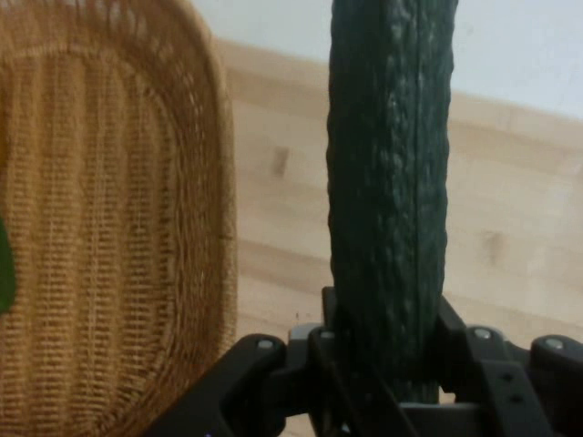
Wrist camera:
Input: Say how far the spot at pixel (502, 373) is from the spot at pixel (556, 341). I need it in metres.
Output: ~0.04 metres
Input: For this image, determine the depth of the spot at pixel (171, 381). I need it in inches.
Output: 14 inches or so.
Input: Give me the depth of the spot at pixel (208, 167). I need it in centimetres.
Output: Estimated at 34 centimetres.
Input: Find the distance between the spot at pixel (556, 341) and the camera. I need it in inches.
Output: 5 inches or so.
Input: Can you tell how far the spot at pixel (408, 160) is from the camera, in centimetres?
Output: About 14 centimetres.
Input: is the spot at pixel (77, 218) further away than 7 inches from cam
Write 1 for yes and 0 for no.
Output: 1
